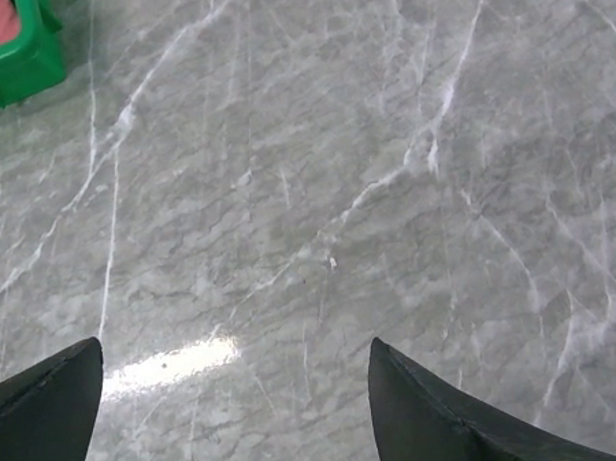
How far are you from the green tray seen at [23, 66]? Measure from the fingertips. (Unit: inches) Roughly 12.6 inches.
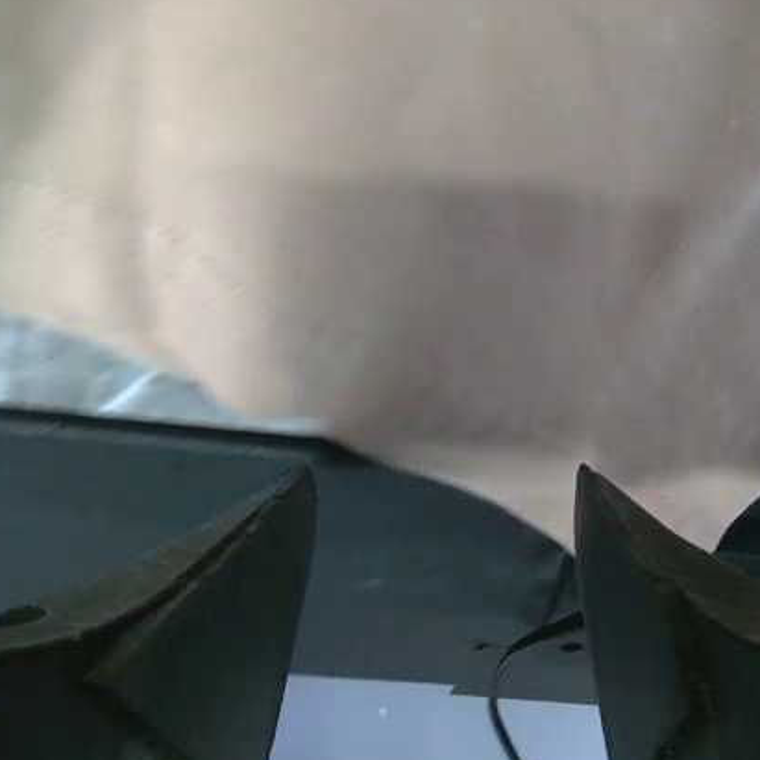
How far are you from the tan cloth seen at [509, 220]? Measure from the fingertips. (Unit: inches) Roughly 2.4 inches.
